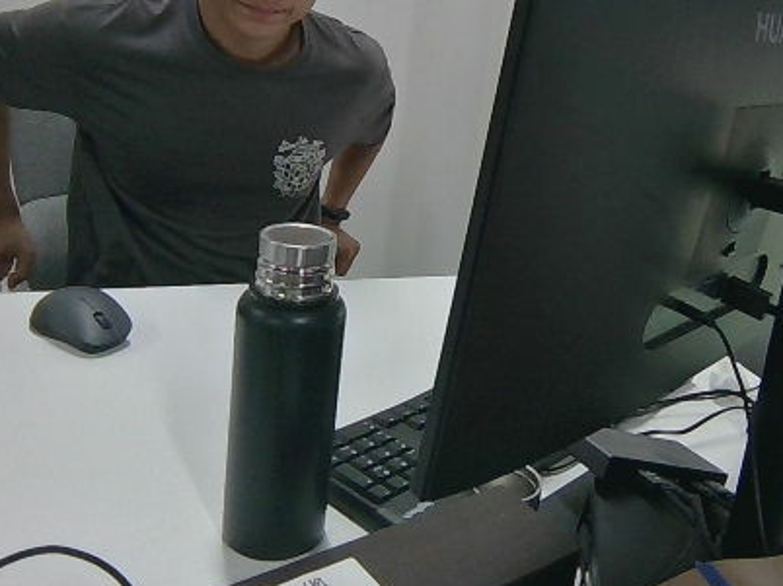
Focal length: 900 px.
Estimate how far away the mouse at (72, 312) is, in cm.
91.0
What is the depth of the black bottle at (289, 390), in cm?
56.8
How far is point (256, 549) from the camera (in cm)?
60.9
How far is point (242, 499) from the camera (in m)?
0.601
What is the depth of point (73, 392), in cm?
77.5
